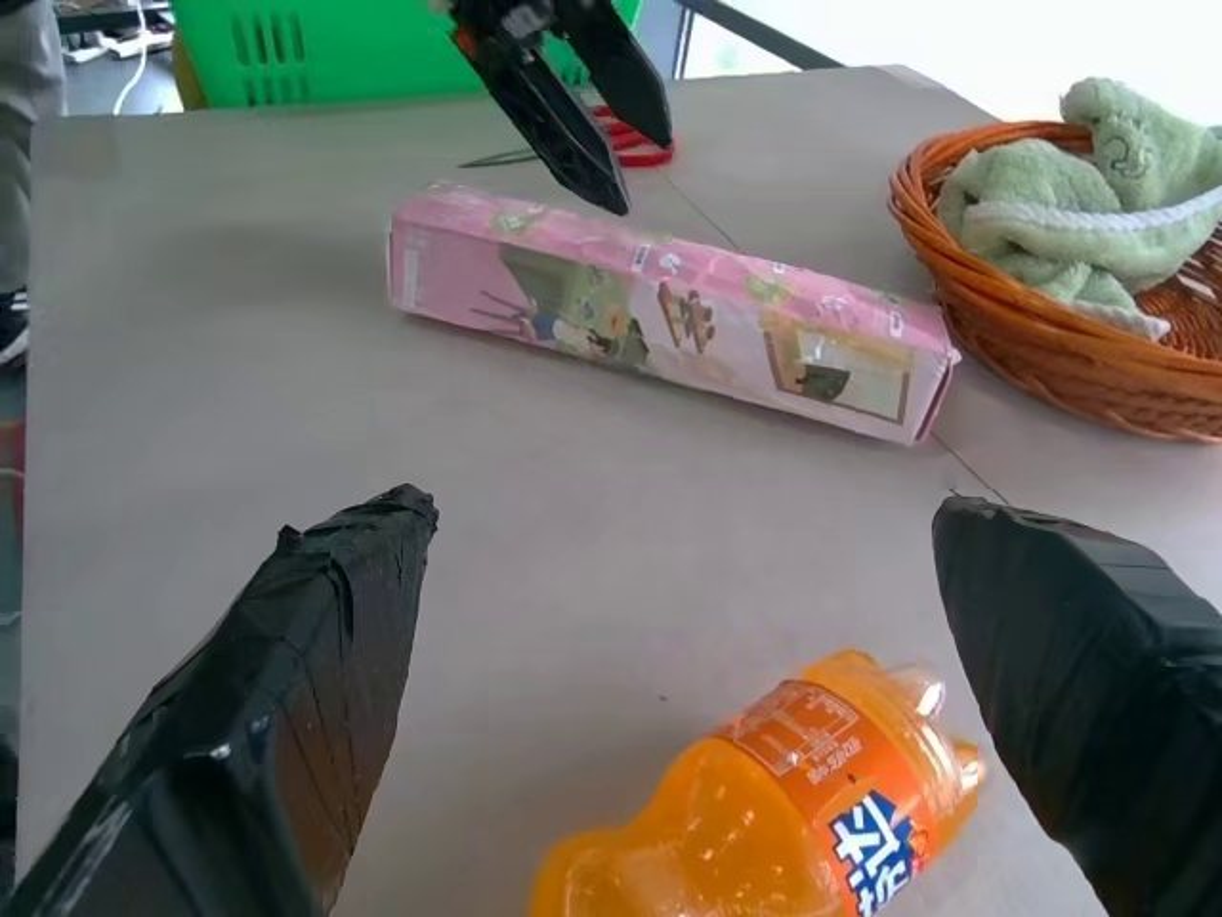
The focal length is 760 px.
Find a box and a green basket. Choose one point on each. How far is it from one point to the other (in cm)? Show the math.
Box: pixel (799, 342), depth ≈ 33.2 cm
Green basket: pixel (260, 52), depth ≈ 52.8 cm
Gap in the image plane ≈ 40.7 cm
Depth gap = 52.8 - 33.2 = 19.6 cm
Distance = sqrt(gap in the image plane^2 + depth gap^2) = sqrt(40.7^2 + 19.6^2) = 45.2 cm
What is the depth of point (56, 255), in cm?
40.2
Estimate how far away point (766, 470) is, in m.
0.339
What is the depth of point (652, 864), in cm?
17.6
